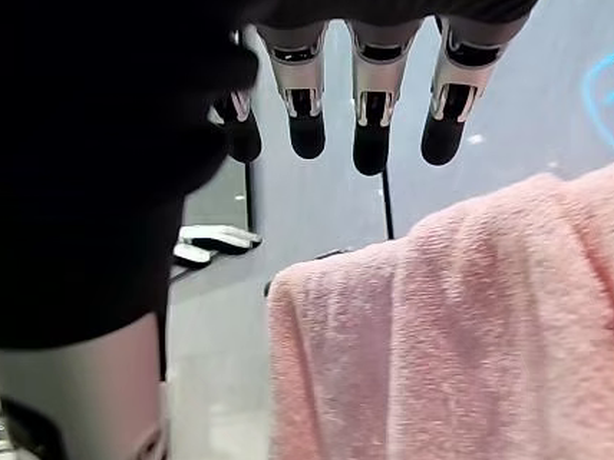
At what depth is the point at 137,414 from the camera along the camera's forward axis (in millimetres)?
69

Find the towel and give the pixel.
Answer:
(517,380)

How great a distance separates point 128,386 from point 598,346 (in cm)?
13.5

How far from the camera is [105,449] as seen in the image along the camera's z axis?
0.068m

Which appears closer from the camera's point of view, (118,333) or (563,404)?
(118,333)

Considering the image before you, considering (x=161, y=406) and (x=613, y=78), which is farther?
(x=613, y=78)

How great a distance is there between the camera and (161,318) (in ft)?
0.230

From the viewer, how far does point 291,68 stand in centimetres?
14.9

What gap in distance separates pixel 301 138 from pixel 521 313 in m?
0.107

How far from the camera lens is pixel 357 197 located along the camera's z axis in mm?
504

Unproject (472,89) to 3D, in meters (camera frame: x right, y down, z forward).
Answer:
(0.056, -0.047, 0.151)

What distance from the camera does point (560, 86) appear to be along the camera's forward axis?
0.328m

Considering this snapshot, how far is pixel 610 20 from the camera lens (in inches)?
11.95

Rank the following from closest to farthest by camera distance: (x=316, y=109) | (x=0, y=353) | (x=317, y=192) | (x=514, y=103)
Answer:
1. (x=0, y=353)
2. (x=316, y=109)
3. (x=514, y=103)
4. (x=317, y=192)

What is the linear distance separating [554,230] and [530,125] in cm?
24.1

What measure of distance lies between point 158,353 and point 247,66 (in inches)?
1.77

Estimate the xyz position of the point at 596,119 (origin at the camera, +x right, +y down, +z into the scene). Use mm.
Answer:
(196, -75, 301)

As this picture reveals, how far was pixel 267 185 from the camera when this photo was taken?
66.8 centimetres
